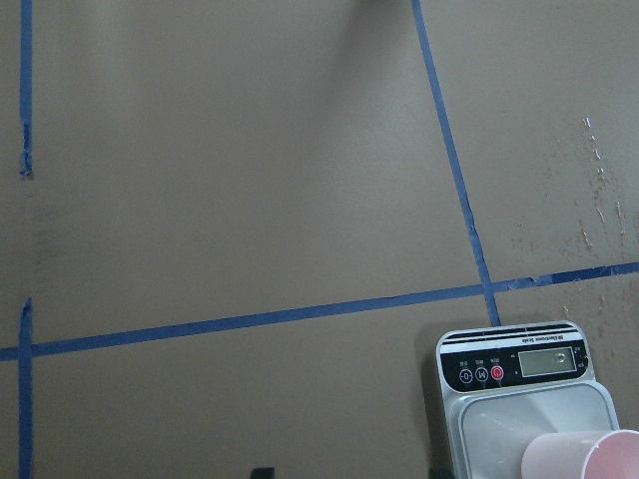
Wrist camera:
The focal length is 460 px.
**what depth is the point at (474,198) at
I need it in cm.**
46.8 centimetres.

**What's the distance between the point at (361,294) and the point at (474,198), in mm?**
157 millimetres.

